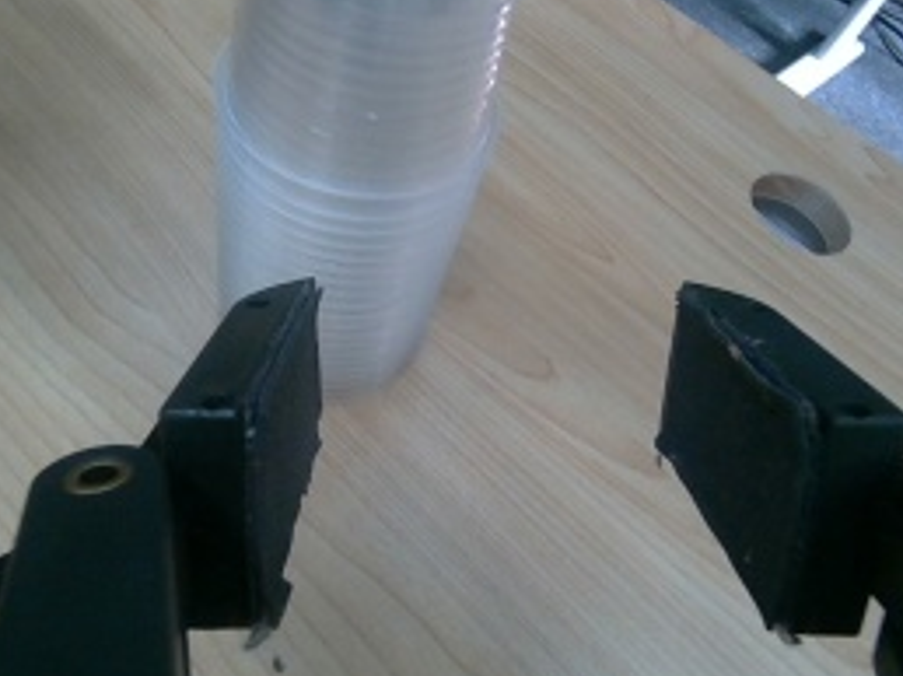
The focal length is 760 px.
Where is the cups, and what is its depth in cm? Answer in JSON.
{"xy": [362, 134], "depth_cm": 16.3}
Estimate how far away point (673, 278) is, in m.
0.314
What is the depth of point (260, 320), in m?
0.089
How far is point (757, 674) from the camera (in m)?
0.229
